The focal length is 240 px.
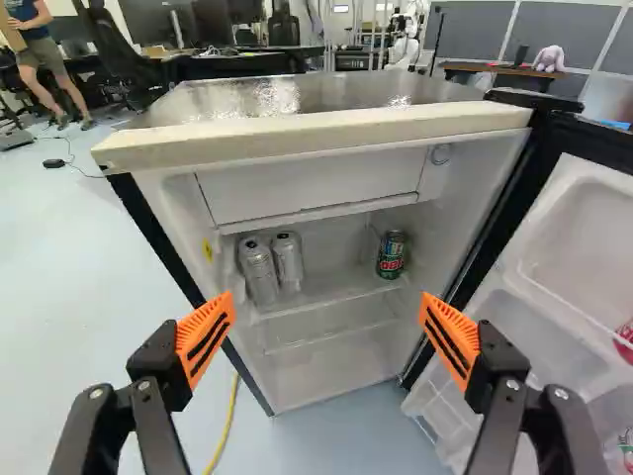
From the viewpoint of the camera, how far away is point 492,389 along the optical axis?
0.11m

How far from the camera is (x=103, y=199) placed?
169.4cm

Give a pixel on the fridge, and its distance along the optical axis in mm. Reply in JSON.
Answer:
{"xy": [316, 148], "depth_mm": 225}

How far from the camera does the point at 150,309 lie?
0.98 m

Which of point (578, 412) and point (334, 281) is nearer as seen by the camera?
point (578, 412)

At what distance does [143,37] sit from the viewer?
1672 millimetres

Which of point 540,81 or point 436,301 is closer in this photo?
point 436,301

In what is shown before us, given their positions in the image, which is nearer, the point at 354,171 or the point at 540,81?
the point at 354,171

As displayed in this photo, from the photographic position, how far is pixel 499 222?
33.4 centimetres

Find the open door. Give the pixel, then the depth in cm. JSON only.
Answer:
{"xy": [584, 168], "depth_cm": 23.3}

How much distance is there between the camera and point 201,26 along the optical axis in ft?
5.34

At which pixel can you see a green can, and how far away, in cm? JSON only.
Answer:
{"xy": [393, 253], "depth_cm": 52.4}

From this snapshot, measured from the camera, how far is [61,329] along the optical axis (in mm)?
916

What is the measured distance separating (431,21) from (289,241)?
328.6cm

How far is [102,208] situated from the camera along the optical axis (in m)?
1.60

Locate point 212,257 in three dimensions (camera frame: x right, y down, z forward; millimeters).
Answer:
(-162, 15, 332)

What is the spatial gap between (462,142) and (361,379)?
0.71m

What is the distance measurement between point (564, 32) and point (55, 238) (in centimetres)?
445.1

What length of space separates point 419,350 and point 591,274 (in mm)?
433

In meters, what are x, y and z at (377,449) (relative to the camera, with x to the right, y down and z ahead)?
(0.137, 0.555, 0.639)
